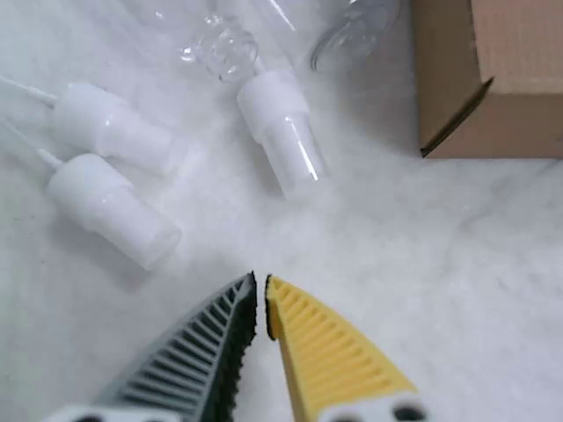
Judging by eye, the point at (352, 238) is 0.144 m from the camera.
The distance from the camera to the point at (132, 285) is 0.142 m.
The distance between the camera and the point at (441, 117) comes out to 0.125 m.
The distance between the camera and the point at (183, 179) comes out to 0.149 m.
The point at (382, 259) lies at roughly 0.142 m from the camera.
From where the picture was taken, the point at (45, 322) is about 0.140 m away.
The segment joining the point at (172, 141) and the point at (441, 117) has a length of 0.091 m.
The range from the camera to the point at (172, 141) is 0.143 m.
